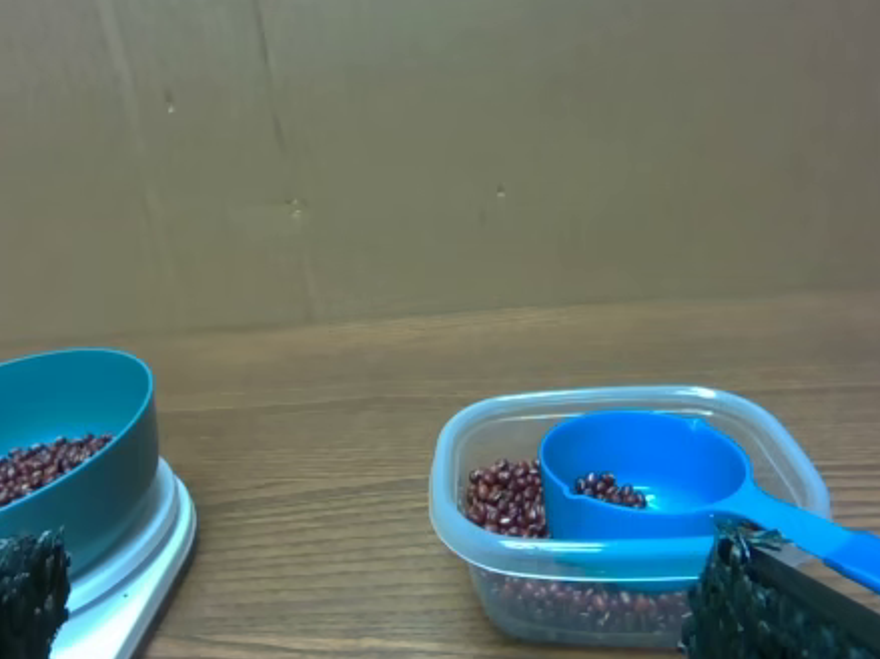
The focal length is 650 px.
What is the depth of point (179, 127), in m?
0.593
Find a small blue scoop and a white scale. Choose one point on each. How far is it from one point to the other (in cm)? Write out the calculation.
Small blue scoop: at (662, 451), depth: about 32.0 cm
White scale: at (123, 587), depth: about 32.4 cm
Difference in the image plane: about 27.7 cm
Depth difference = 32.4 - 32.0 = 0.4 cm
Straight-line distance = sqrt(difference in the image plane^2 + depth difference^2) = sqrt(27.7^2 + 0.4^2) = 27.7 cm
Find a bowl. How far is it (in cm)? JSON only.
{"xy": [65, 393], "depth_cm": 40.1}
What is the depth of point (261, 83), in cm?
56.9
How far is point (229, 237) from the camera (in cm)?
63.2
